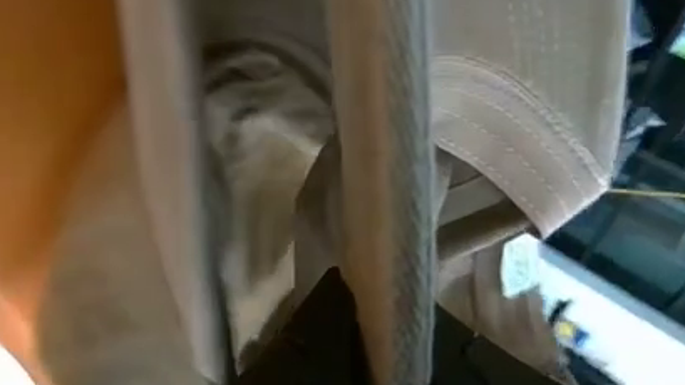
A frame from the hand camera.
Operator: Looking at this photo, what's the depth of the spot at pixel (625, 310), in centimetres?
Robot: About 405.7 centimetres
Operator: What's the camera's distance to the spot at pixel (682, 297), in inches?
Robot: About 159.0 inches
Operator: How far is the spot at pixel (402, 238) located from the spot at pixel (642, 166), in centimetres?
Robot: About 420.0 centimetres
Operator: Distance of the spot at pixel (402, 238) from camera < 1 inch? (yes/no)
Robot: No
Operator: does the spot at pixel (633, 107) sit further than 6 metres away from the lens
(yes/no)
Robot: No
